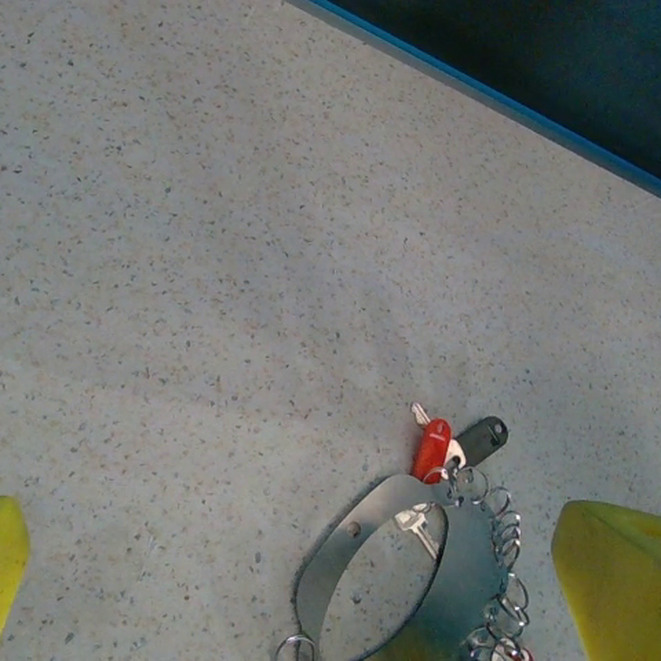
Measured along the camera's axes, the move that sends the silver key blade seen at (x=420, y=525) to where the red-headed key seen at (x=433, y=446) is comes to 1 cm right, 5 cm up and 1 cm forward.
camera-frame move from the dark-headed key seen at (x=482, y=435) to the silver key blade seen at (x=420, y=525): 5 cm left, 5 cm down and 4 cm back
